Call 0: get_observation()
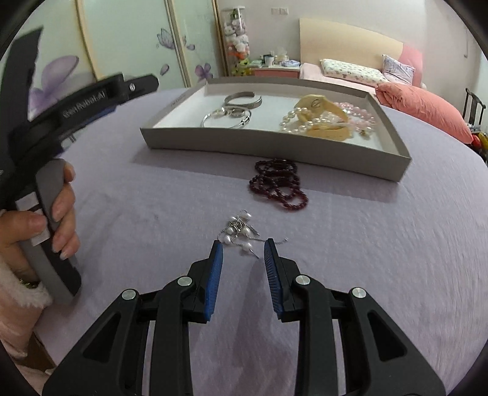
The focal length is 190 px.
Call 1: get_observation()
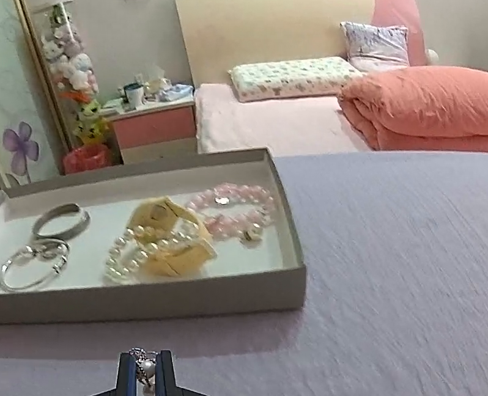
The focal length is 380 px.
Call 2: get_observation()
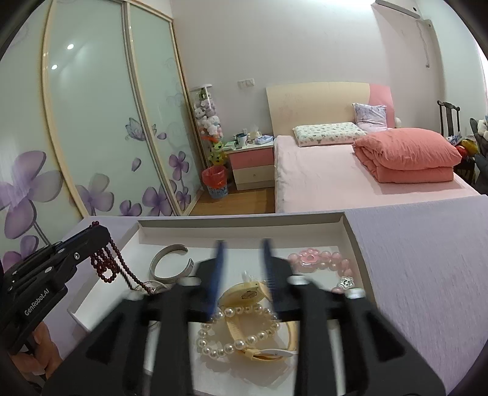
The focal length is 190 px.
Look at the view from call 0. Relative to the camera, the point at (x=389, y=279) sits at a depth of 102 millimeters.
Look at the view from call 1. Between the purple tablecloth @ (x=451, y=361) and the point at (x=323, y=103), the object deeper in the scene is the point at (x=323, y=103).
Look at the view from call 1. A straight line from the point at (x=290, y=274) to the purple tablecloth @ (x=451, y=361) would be 122 millimeters long.
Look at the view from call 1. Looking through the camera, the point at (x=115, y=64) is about 2122 millimeters away.
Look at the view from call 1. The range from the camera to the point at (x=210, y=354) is 218 millimeters.
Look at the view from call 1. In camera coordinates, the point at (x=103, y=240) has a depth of 337 millimeters.
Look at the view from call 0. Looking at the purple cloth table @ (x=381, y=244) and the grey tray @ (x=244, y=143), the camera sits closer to the purple cloth table.
